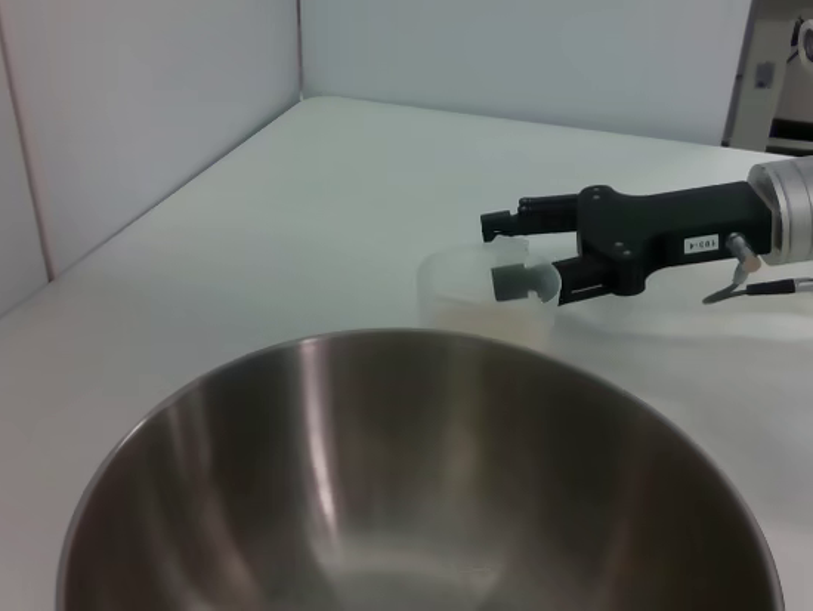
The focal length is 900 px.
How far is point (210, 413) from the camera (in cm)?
36.3
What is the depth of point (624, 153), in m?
0.761
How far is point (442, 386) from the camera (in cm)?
39.4
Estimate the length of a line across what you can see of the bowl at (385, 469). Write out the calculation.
Actual size: about 21.6 cm
Opposite edges: (99, 470), (716, 470)
Size in pixels = 716 - 99 = 617 px
